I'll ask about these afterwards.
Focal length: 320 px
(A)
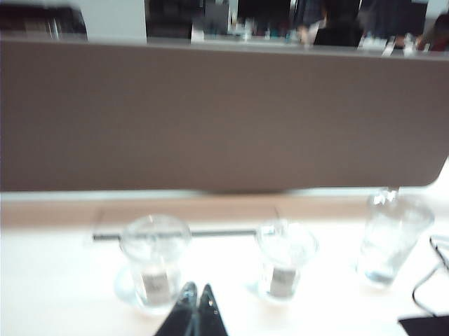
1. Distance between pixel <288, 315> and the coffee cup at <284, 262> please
It comes to 10.3 cm.
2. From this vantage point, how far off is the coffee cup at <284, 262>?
Roughly 43.9 cm.
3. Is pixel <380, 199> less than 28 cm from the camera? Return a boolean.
False
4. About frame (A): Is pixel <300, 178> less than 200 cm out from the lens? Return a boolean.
True
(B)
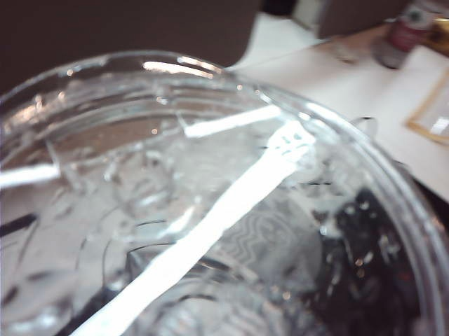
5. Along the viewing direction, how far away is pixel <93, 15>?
That's 35.3 cm.
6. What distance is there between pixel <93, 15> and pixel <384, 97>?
The distance is about 56.3 cm.
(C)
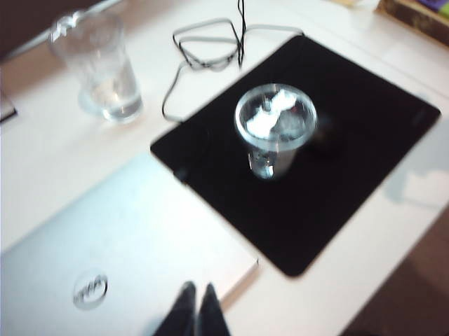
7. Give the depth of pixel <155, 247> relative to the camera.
It's about 38.7 cm away.
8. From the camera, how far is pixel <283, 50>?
It's 57.4 cm away.
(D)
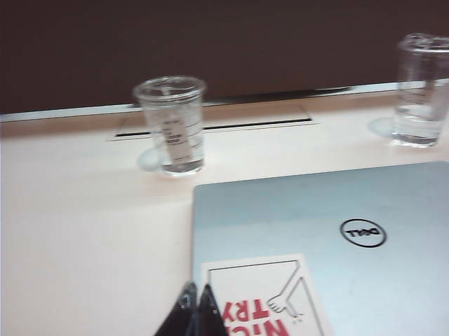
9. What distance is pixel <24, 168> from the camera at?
I'd say 50.7 cm.
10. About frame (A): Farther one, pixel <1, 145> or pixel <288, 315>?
I think pixel <1, 145>.
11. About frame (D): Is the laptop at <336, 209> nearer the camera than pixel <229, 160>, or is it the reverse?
Pretty sure it's the laptop at <336, 209>.
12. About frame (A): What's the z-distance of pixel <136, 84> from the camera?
56.9 cm from the camera.
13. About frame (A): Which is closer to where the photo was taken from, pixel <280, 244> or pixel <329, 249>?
Pixel <280, 244> is closer to the camera.
